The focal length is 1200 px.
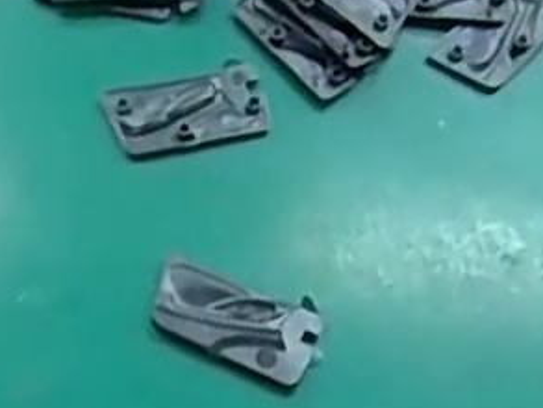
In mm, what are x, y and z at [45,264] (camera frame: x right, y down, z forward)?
(-46, 12, 244)

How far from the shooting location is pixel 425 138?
26.3cm

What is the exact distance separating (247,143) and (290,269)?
1.22 inches

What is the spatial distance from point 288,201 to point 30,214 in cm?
5.4

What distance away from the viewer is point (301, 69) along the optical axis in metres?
0.266

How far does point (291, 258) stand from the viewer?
9.77 inches

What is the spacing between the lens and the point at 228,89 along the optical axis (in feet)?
0.862

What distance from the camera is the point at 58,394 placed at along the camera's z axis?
23.3 centimetres

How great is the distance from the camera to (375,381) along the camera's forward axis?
0.791 ft

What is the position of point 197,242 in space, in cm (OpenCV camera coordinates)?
(-1.5, 0.8, 24.8)

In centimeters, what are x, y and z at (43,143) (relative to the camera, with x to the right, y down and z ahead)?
(-4.9, -1.3, 25.6)

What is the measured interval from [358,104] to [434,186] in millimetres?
24

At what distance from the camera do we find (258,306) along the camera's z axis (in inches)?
9.51

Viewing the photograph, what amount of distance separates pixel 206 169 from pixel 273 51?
0.104 ft

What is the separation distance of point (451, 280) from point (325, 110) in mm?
46

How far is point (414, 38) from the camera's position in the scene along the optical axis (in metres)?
0.272

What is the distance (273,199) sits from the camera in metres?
0.255
